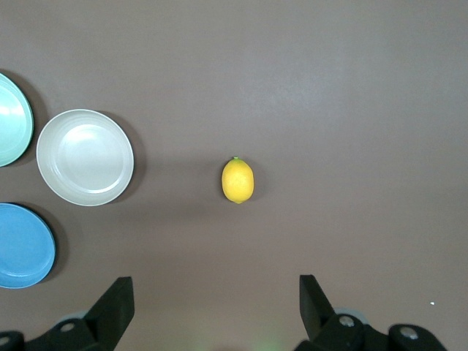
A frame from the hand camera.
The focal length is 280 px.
Moving the mint green plate at pixel column 17, row 123 horizontally to reach the lemon: right or left? -> right
With the gripper camera view in mind, would the lemon be narrower than 4 cm? Answer yes or no. -> no
